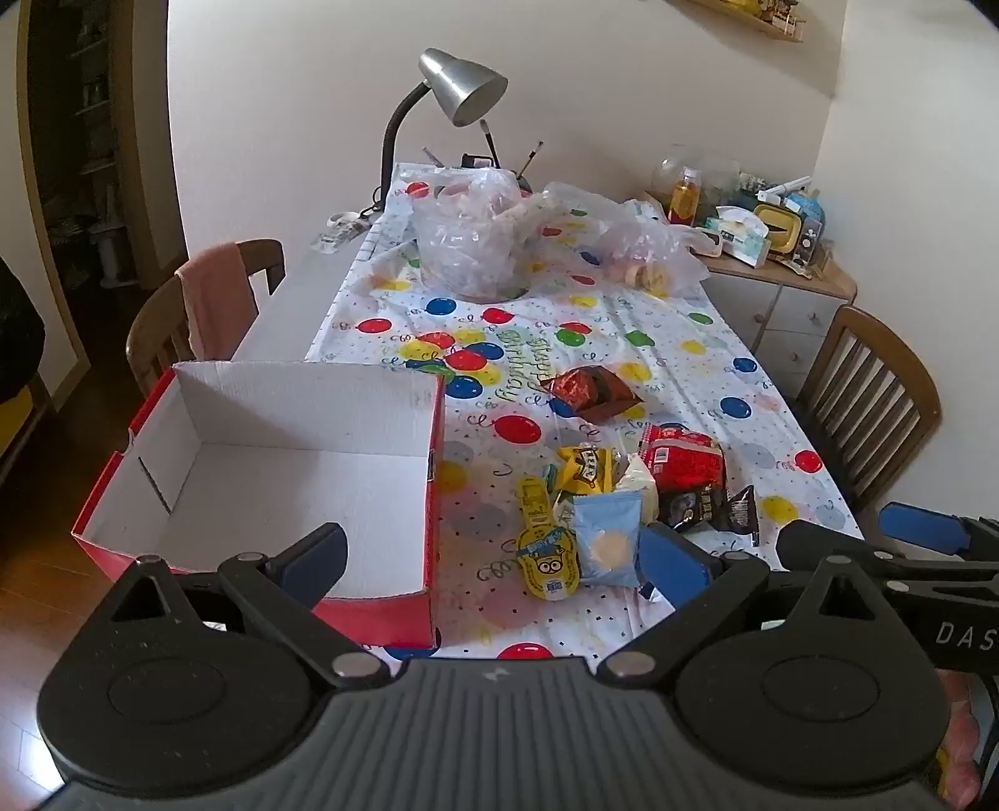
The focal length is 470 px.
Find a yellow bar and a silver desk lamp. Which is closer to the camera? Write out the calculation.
Yellow bar: at (584, 467), depth ~ 42.3 cm
Silver desk lamp: at (462, 88), depth ~ 68.7 cm
Compare the depths: 42.3 < 68.7
Closer to the camera: yellow bar
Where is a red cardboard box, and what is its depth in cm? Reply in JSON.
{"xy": [300, 462], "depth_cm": 44.4}
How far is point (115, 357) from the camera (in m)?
1.692
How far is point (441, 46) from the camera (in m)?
0.825
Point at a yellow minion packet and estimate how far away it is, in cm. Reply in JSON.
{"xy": [547, 548], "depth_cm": 38.8}
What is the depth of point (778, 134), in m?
0.976
